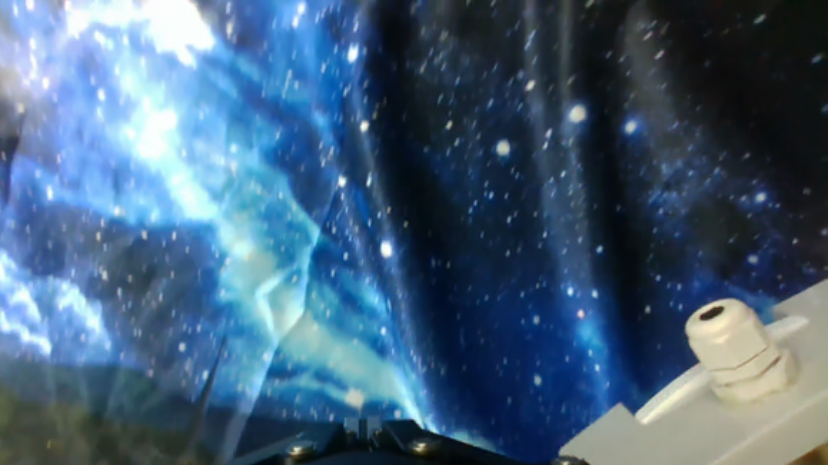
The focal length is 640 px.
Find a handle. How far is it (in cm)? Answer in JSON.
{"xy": [730, 344], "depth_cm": 24.3}
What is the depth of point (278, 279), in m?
0.416
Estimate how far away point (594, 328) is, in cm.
40.1
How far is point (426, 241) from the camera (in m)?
0.393
